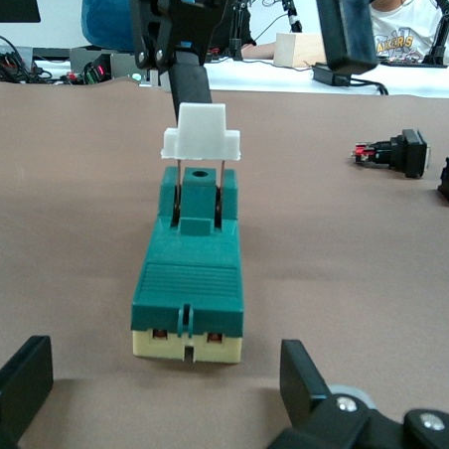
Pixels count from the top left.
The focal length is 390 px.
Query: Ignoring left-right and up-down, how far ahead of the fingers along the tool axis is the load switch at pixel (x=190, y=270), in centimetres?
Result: 0.6 cm
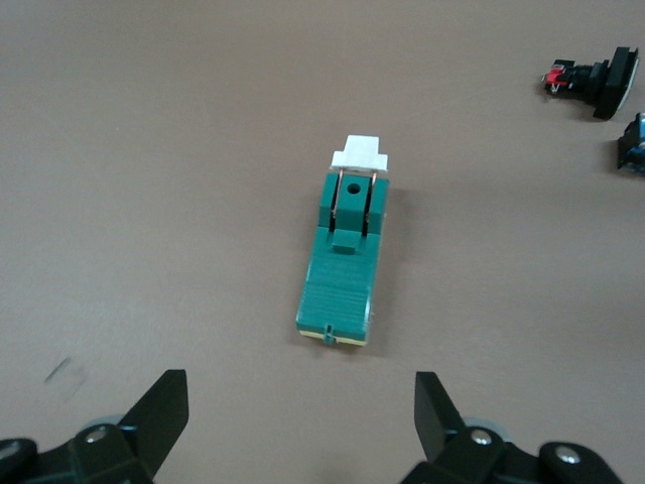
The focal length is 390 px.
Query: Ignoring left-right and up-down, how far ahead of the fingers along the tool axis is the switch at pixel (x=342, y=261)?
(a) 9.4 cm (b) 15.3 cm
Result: (a)
